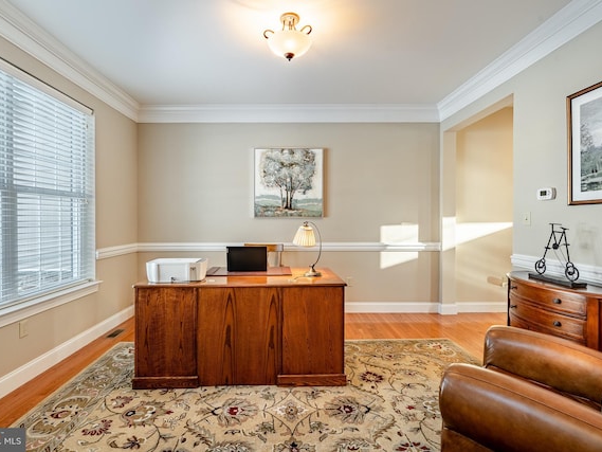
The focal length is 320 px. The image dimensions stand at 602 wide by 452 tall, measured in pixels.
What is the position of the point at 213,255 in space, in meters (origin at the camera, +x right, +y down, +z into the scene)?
(-1.16, 0.39, 4.20)

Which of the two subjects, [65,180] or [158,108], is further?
[158,108]

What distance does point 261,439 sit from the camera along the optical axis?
1777 mm

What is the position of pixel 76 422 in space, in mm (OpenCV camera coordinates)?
(-1345, 1178, 1883)

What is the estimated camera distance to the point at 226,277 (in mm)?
2552

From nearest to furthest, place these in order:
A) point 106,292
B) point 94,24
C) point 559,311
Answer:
point 559,311 < point 94,24 < point 106,292

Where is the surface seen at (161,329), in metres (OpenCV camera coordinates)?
(-0.99, 0.73, 2.24)

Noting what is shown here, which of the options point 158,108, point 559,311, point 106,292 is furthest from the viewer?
point 158,108

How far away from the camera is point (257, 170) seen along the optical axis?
4.14 m

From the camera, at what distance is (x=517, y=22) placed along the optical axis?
2.39 meters

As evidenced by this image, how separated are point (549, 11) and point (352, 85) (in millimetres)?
1666

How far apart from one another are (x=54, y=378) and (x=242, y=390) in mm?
1493

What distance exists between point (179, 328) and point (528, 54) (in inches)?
137

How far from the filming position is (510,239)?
4.35m

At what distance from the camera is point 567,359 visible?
4.74 feet

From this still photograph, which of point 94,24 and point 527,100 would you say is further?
point 527,100

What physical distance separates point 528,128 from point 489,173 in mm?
1699

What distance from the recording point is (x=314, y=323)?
2.33 m

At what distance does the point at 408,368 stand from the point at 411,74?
2.76m

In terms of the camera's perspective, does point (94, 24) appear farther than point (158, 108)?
No

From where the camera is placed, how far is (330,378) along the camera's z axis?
7.70ft

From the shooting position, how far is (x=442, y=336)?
11.4ft

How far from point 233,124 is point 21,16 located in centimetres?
223
